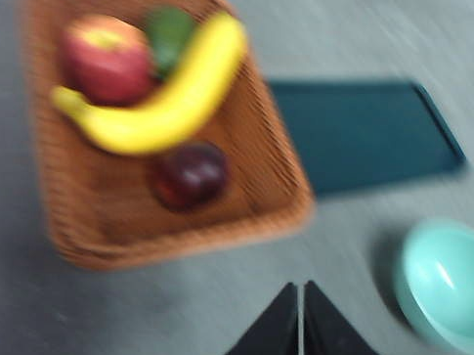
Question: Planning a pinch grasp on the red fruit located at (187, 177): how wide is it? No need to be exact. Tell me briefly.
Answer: The estimated width of the red fruit located at (187, 177) is 7 centimetres.

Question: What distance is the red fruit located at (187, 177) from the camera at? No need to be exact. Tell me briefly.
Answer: The camera sees the red fruit located at (187, 177) at a depth of 35 centimetres.

